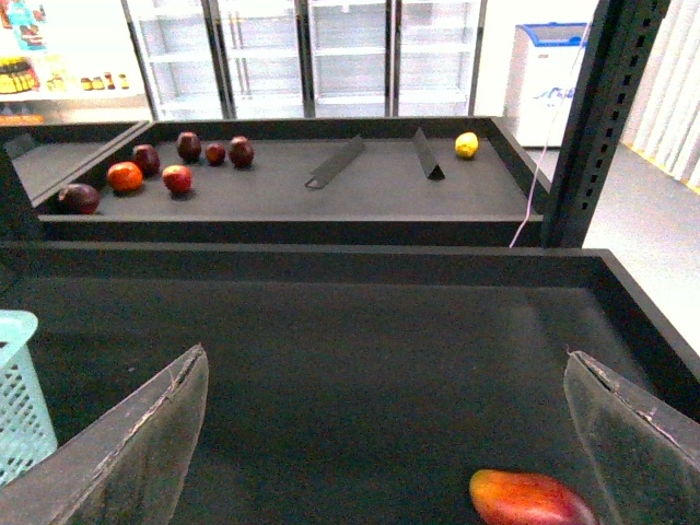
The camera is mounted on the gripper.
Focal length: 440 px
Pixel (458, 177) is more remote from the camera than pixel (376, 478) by 29 inches.
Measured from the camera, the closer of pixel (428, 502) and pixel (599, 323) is pixel (428, 502).
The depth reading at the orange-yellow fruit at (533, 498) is 17 inches.
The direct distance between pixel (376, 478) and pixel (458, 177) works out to 37 inches.
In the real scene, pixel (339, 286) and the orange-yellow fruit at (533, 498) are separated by 19 inches, point to point.
